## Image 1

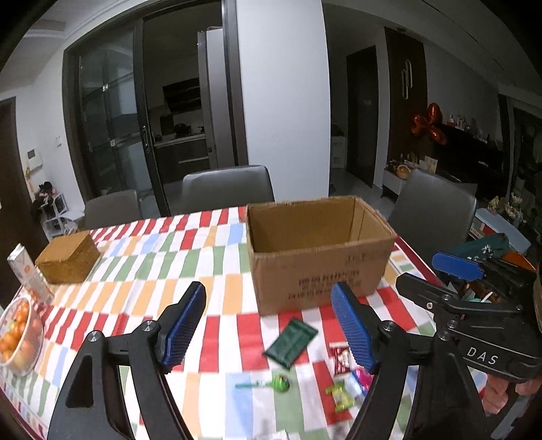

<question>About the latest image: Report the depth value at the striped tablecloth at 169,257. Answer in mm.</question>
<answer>around 507 millimeters</answer>
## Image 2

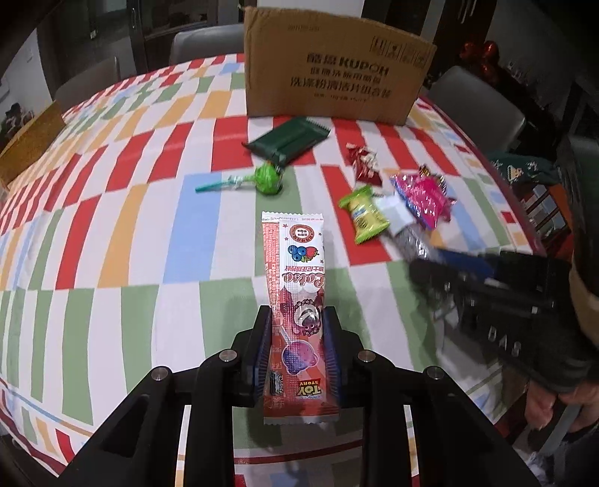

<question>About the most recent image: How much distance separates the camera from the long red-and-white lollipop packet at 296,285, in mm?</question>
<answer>around 122 millimeters</answer>
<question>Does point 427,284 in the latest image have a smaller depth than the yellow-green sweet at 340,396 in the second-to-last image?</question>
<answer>yes</answer>
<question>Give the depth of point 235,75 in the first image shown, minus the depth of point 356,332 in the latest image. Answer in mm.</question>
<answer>903 millimeters</answer>
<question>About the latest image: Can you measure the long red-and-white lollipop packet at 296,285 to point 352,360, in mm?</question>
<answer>around 54 millimeters</answer>
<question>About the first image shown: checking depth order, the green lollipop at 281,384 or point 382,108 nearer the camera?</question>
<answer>the green lollipop at 281,384</answer>
